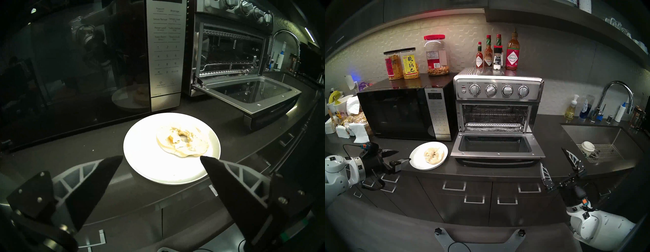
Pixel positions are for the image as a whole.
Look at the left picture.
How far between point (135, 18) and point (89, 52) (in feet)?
0.34

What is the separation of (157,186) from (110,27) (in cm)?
27.7

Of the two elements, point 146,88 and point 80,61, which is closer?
point 80,61

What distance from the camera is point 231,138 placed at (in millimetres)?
267

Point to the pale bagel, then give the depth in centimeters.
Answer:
[183,141], 23.2 centimeters

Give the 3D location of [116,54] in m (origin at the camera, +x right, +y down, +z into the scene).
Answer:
(-0.086, -0.133, 0.218)

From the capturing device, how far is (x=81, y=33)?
173 mm

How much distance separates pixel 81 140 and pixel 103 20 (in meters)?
0.24

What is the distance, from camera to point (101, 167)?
8.3 centimetres

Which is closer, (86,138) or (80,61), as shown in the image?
(80,61)

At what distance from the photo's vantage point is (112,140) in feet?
0.87

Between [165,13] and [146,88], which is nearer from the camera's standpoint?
[165,13]

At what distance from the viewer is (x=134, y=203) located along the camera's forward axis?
167 mm

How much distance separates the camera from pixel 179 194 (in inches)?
7.19

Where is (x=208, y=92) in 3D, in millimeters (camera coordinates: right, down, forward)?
(115, -79, 294)

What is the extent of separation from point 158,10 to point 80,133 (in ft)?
1.02

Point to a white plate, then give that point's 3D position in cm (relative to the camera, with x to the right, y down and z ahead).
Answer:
[140,157], at (-3.8, 6.0, 22.3)

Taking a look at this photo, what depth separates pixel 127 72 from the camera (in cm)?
24.5

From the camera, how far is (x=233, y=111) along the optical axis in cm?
35.9
